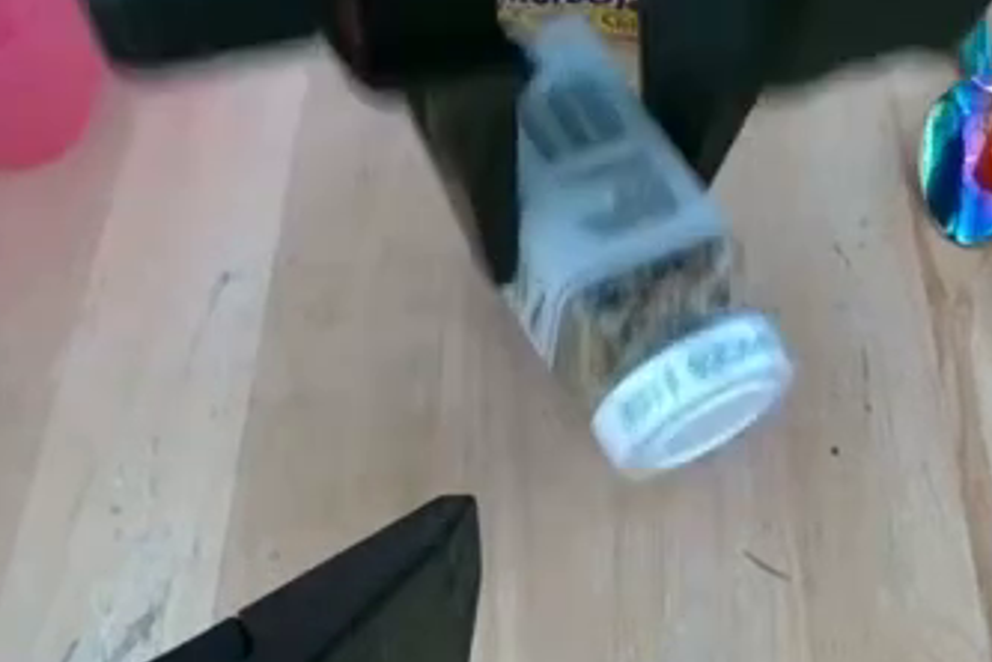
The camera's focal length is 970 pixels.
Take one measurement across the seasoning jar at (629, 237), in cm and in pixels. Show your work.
True span ~ 4.9 cm
Edge pixels: (516, 314), (701, 189)
Apparent span = sqrt((701 - 516)**2 + (314 - 189)**2) = 223 px
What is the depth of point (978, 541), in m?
0.252
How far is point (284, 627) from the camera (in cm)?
7.3
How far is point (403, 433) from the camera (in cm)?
24.7
